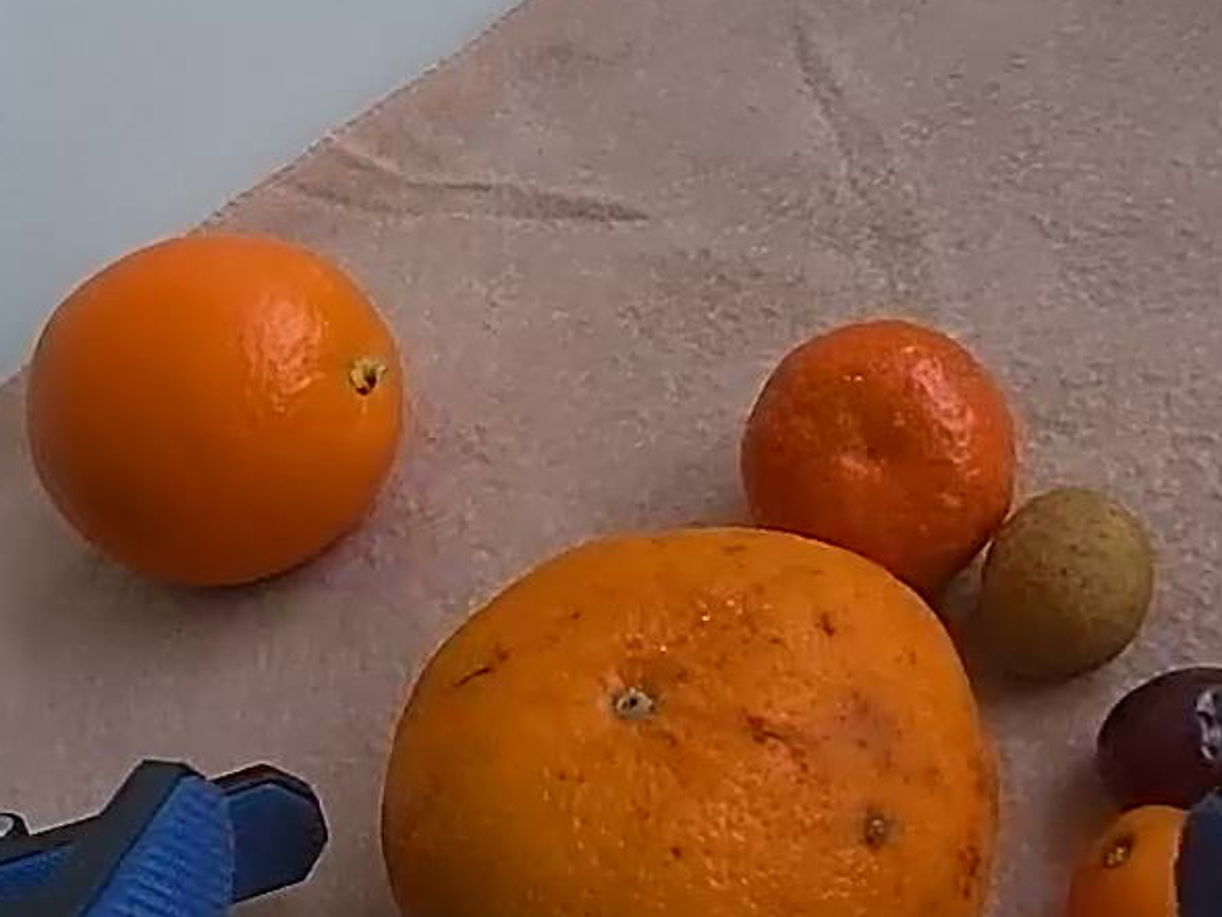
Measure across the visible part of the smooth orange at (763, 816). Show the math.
Physical span ~ 7.0 cm
Opposite edges: (382, 816), (996, 816)
Span in pixels = 996 - 382 = 614 px
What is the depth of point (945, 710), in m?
0.14
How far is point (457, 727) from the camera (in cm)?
13.8
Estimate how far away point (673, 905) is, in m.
0.12
